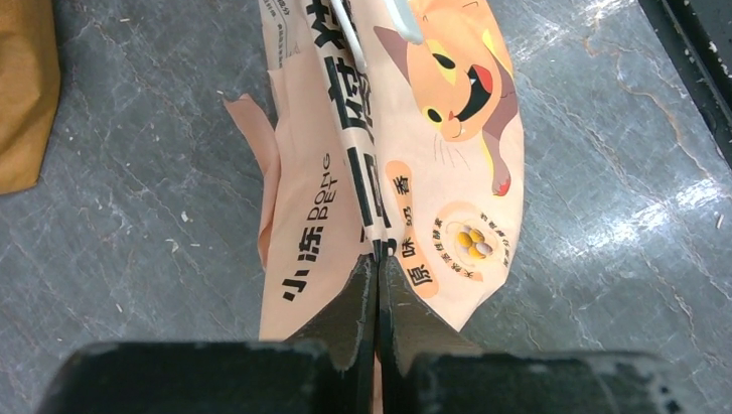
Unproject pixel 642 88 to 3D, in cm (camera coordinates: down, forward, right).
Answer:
(-7.7, 27.3, 18.0)

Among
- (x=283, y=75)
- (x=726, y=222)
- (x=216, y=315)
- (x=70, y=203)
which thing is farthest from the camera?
(x=70, y=203)

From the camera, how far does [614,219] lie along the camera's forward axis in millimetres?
279

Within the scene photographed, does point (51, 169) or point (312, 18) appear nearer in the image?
point (312, 18)

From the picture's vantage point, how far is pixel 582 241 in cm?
28.3

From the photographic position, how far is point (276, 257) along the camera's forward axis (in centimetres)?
18.6

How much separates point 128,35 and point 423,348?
1.211 feet

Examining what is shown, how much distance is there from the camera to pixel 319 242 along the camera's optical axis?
0.570 ft

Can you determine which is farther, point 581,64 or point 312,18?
point 581,64

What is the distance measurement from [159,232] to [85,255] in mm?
71

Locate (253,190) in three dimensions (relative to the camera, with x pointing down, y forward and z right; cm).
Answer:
(-1.2, 32.9, -8.4)

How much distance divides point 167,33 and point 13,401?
336 mm

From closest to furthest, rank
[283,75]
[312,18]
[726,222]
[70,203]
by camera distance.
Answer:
[312,18]
[283,75]
[726,222]
[70,203]

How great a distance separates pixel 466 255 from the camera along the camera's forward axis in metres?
0.17

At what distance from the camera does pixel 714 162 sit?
0.27 m

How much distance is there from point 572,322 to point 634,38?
191 mm

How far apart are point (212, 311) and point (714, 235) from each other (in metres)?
0.35

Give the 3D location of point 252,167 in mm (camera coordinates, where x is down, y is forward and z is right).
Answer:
(-29, 328, -84)

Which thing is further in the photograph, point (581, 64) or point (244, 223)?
point (244, 223)

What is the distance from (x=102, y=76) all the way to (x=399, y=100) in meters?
0.29

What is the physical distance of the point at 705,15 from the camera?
263mm

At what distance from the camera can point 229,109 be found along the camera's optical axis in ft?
1.07

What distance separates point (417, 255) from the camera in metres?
0.16
